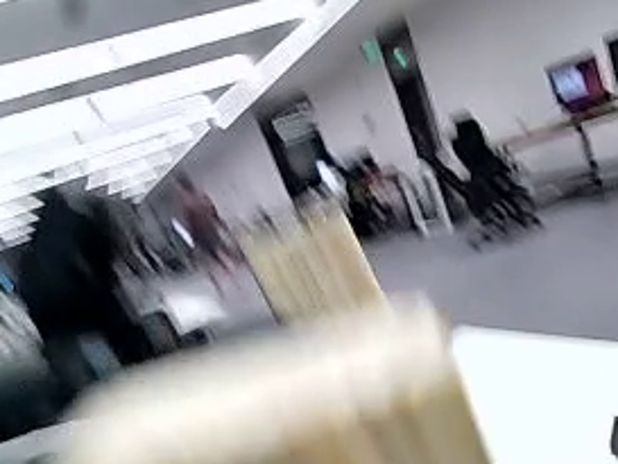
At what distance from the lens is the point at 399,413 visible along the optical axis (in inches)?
2.89

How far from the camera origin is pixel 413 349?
0.078m

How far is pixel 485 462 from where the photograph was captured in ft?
0.254

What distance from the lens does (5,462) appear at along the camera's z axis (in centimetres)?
8.0

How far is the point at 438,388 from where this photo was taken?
7.4 centimetres

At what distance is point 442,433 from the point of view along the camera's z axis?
0.246ft

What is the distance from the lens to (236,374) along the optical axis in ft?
0.269

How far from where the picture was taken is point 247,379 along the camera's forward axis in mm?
80
